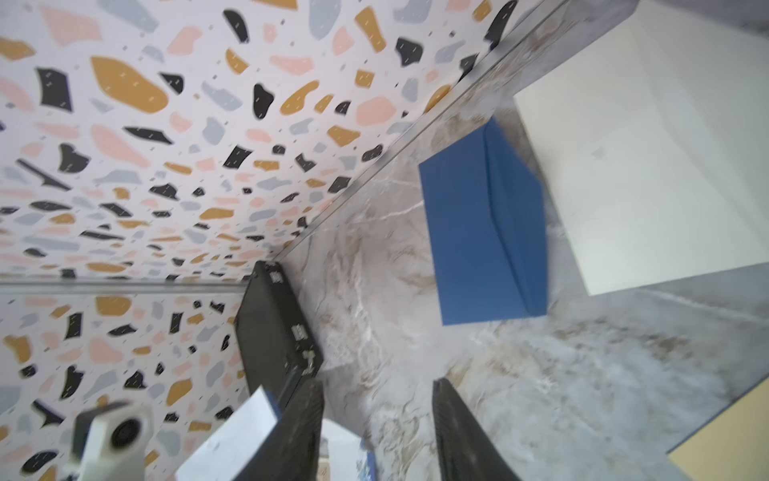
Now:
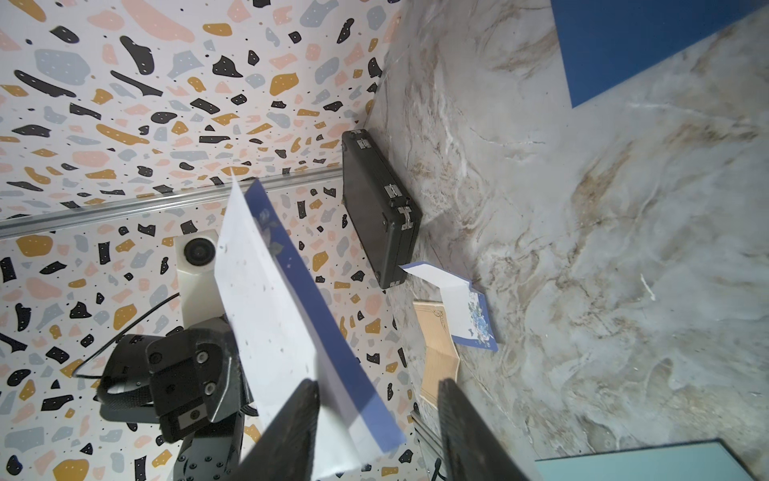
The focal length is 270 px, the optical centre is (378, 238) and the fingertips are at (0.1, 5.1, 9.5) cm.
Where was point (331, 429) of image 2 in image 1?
out of view
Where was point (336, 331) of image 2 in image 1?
out of view
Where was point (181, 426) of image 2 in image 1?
out of view
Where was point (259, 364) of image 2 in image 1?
out of view
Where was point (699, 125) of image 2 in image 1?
[498, 362]
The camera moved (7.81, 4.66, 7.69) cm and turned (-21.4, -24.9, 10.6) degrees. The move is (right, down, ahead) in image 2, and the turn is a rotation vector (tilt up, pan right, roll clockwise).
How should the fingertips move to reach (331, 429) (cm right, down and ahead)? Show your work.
Same point in image 1: out of view, so can't triangulate
Estimated depth ≈ 9.4 cm
Right of the camera ≈ -1.7 cm
Down from the camera ≈ 6.2 cm
From the fingertips = (right, down, depth) − fingertips = (-1.7, 6.2, 9.4) − (0.1, 5.1, 9.5) = (-1.8, 1.1, -0.1) cm
Would the fingertips close on that exact spot? yes
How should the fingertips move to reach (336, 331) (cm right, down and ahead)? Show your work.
Same point in image 1: out of view, so can't triangulate
Estimated depth ≈ 9.7 cm
Right of the camera ≈ -1.5 cm
Down from the camera ≈ 3.1 cm
From the fingertips = (right, down, depth) − fingertips = (-1.5, 3.1, 9.7) − (0.1, 5.1, 9.5) = (-1.6, -2.0, 0.2) cm
Would the fingertips close on that exact spot? maybe
